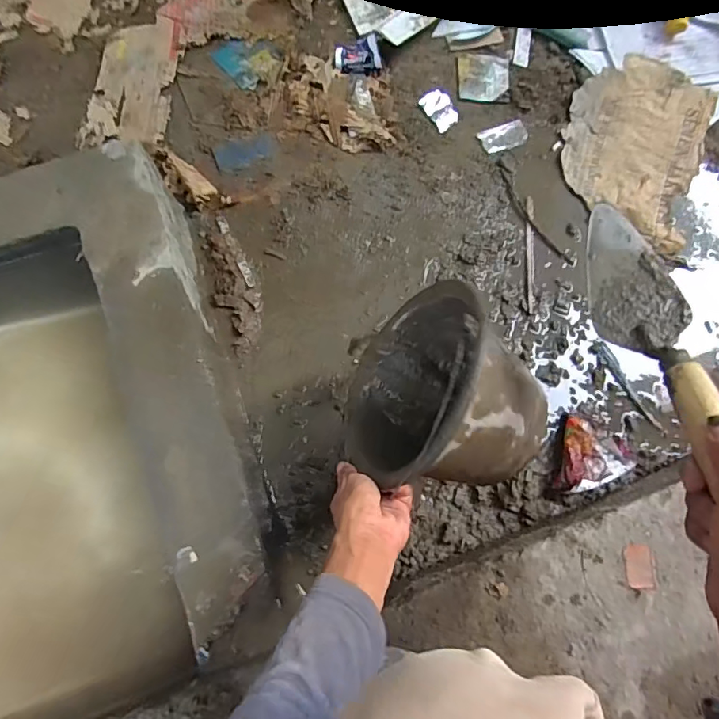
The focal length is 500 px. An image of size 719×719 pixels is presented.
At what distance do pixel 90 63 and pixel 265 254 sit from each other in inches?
23.57

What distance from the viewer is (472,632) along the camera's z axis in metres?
0.558

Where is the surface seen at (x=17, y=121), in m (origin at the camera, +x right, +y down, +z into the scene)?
(-0.682, -0.475, 0.993)

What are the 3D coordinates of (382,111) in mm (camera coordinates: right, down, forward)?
(46, -509, 1020)

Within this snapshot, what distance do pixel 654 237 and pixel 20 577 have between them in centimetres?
121.7

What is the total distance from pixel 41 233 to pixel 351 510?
599 millimetres

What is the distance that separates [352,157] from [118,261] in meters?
0.509

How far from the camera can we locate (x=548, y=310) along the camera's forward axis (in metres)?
0.929

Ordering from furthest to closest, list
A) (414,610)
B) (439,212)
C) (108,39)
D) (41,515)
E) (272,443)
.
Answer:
(108,39)
(439,212)
(272,443)
(41,515)
(414,610)

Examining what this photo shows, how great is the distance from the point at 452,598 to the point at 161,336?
481 mm

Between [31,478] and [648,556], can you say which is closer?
[648,556]

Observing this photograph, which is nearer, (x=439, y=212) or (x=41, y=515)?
(x=41, y=515)

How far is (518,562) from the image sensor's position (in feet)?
1.906

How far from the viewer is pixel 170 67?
102.3 centimetres

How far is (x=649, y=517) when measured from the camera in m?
0.608

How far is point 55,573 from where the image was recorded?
0.651 meters

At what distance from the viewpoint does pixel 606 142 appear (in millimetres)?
1065

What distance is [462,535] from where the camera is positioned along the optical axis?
77.2 cm

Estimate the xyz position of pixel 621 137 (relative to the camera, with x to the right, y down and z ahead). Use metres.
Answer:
(0.564, -0.477, 1.068)

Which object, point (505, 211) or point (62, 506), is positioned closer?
point (62, 506)

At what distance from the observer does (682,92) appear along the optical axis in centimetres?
107.6

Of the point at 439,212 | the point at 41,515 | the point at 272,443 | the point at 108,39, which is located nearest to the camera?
the point at 41,515

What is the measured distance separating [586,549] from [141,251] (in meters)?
0.698
